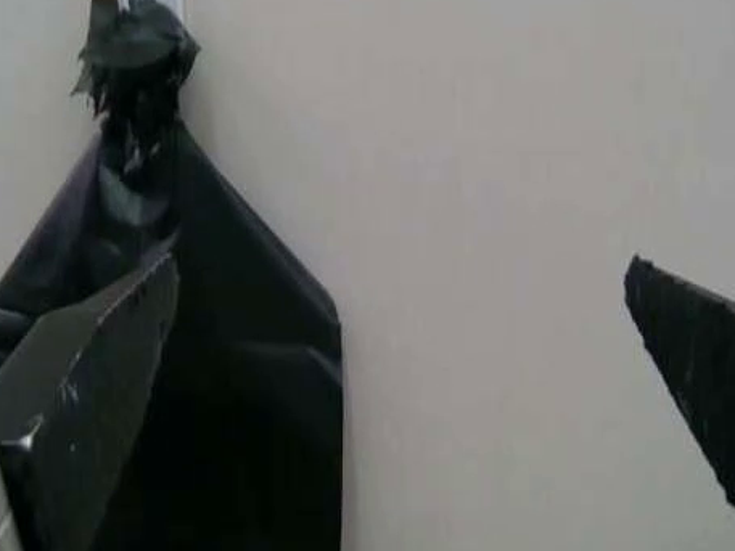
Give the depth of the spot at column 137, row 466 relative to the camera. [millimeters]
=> 400 mm
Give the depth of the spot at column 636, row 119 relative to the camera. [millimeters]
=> 345 mm
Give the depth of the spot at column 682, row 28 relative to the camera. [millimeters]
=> 334 mm
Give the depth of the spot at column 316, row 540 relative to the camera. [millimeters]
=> 392 mm
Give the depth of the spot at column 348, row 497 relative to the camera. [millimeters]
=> 411 mm
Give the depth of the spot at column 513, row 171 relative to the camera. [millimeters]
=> 359 mm
